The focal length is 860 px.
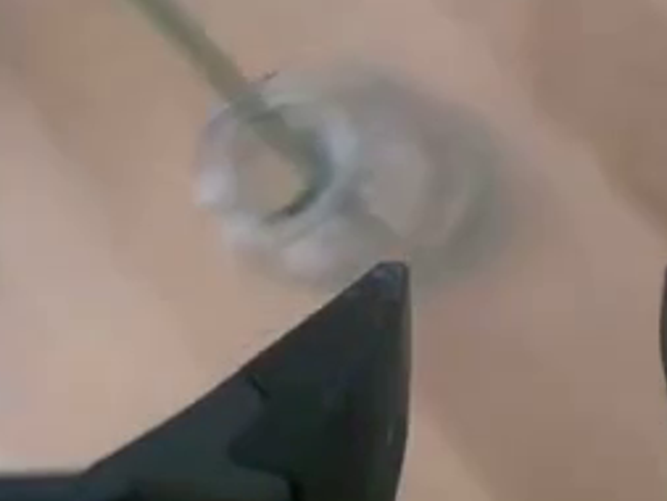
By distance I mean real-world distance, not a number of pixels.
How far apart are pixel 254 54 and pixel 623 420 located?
17.1cm

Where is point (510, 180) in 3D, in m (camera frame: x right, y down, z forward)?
(0.055, -0.022, 0.257)

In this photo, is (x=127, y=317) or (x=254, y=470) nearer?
(x=254, y=470)

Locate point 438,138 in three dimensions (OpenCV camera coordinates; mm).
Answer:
(34, -36, 267)

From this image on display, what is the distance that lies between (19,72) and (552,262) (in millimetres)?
221

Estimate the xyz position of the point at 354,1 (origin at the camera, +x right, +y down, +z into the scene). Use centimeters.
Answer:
(0.7, -8.4, 28.0)

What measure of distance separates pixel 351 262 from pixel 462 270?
38mm

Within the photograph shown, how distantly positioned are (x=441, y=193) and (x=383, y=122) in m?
0.03

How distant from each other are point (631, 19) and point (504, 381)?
116 mm

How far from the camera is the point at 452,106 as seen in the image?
0.27 metres

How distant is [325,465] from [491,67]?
8.28 inches

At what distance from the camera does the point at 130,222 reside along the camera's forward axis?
1.044ft

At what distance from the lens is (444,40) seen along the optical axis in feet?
0.87

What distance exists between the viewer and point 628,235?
0.24 meters

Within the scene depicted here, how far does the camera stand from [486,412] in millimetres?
261

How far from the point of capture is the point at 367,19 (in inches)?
10.92

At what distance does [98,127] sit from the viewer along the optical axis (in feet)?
1.07

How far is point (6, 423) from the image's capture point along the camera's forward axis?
34.2 cm

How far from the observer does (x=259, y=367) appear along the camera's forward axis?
77 millimetres
